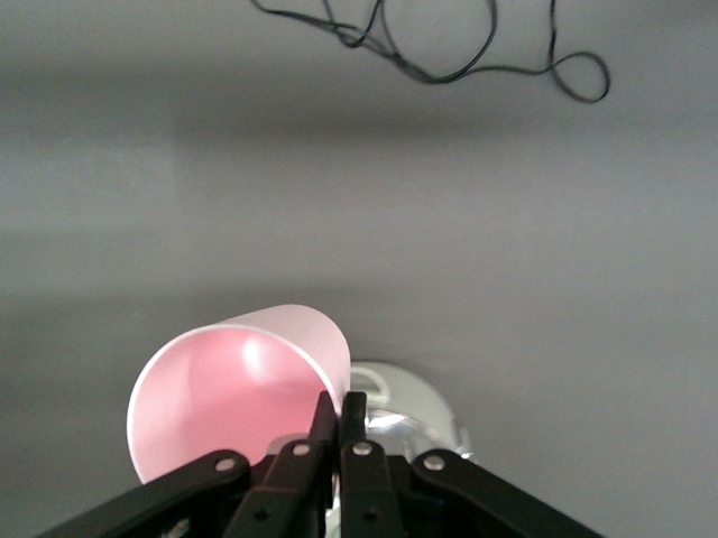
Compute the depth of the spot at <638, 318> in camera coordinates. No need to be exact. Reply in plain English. That's 21 inches.
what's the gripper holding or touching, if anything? Its closed fingertips are right by the pink cup, but I can't tell whether they're touching it or the whitish object behind them.
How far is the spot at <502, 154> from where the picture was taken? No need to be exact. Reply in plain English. Its depth is about 20 inches.
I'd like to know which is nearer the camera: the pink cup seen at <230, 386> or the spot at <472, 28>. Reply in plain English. The pink cup seen at <230, 386>, it seems.
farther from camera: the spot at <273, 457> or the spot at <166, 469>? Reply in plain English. The spot at <166, 469> is further.
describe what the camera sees A black gripper reaches in from the bottom near a pink cup on its side and a whitish object with a clear, shiny part, on a plain grey surface with a loose dark cable at the top.
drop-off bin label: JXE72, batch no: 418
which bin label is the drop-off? The drop-off bin label is JXE72.
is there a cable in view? Yes, there's a thin dark cable at the top of the photo.
